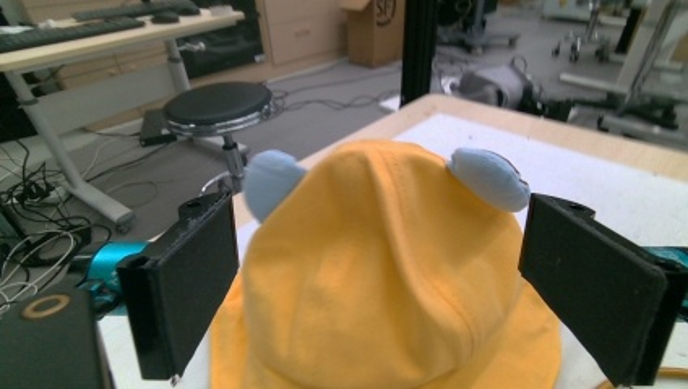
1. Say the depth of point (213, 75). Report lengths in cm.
231.7 cm.
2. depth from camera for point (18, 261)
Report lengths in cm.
114.9 cm.
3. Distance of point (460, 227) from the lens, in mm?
175 mm.
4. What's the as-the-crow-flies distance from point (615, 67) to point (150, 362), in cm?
335.2 cm.
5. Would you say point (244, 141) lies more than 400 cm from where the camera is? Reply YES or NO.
NO.
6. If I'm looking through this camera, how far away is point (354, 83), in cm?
251.9 cm.
